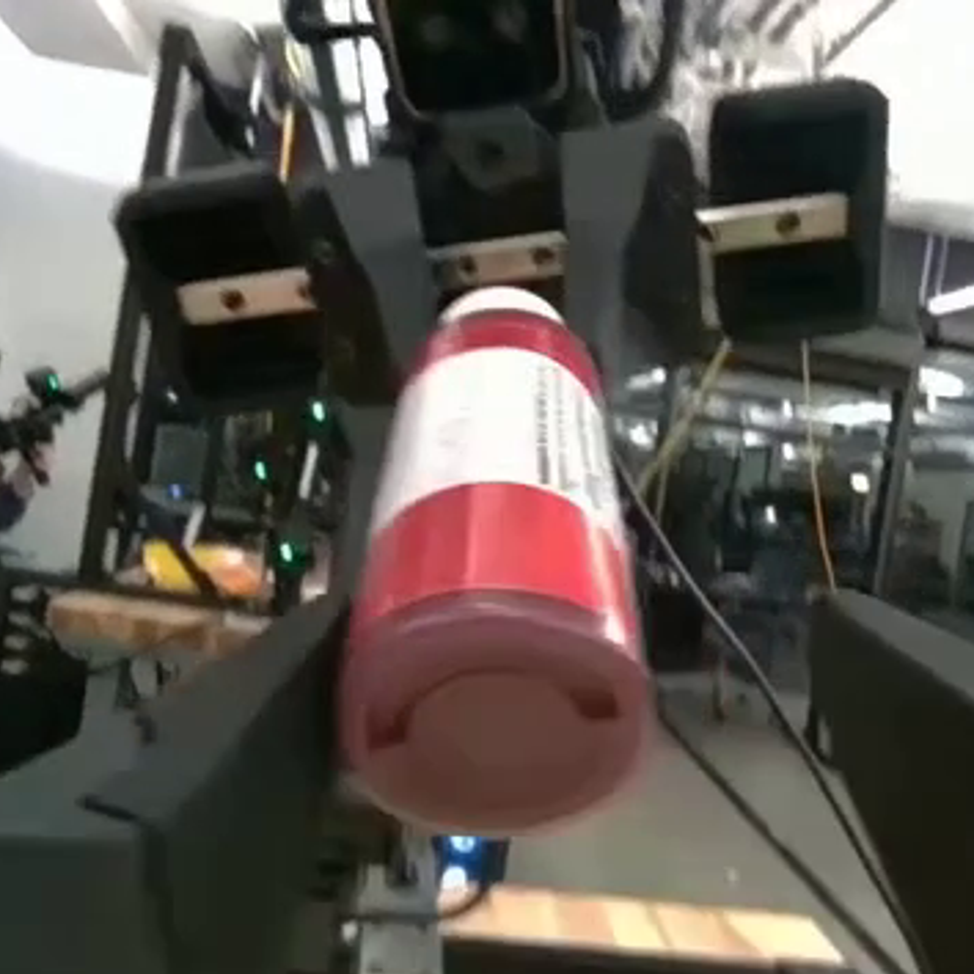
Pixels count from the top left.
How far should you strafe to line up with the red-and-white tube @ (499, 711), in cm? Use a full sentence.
The left/right displacement of the red-and-white tube @ (499, 711) relative to the tool tip is 1.2 cm to the left.
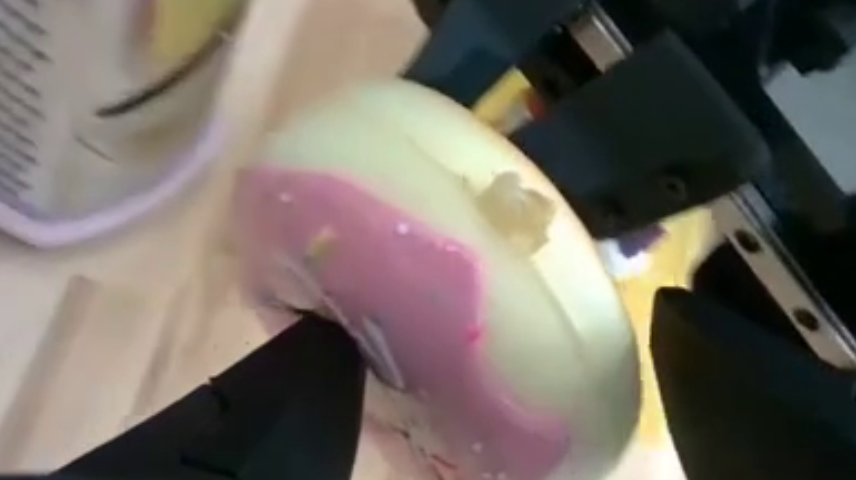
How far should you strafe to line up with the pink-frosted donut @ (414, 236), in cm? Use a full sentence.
The left/right displacement of the pink-frosted donut @ (414, 236) relative to the tool tip is 1.6 cm to the left.
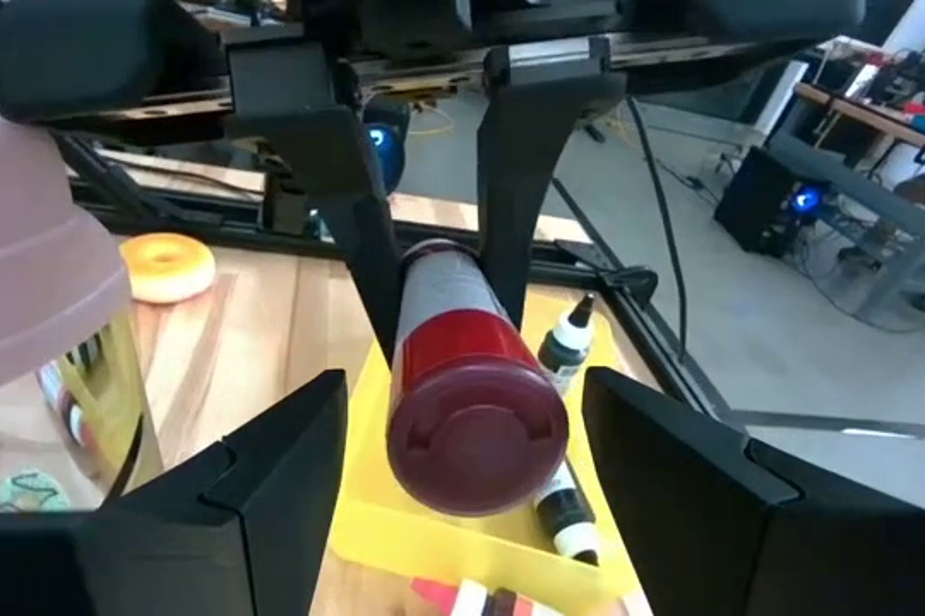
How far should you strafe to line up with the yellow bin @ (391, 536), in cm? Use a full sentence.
The left/right displacement of the yellow bin @ (391, 536) relative to the tool tip is 2.9 cm to the left.
